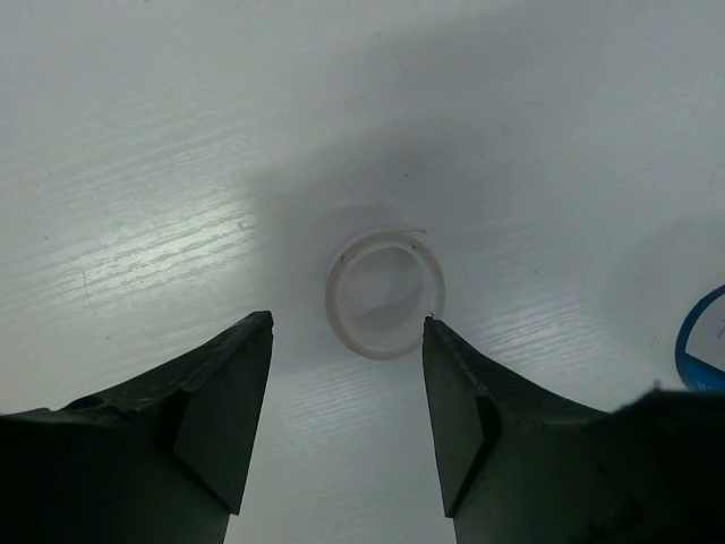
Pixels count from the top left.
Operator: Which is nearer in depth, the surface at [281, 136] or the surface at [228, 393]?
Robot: The surface at [228, 393] is closer to the camera.
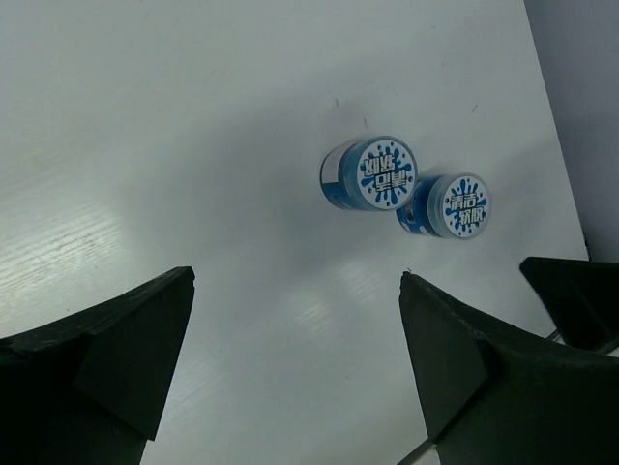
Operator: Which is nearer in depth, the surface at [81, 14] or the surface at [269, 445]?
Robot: The surface at [81, 14] is closer to the camera.
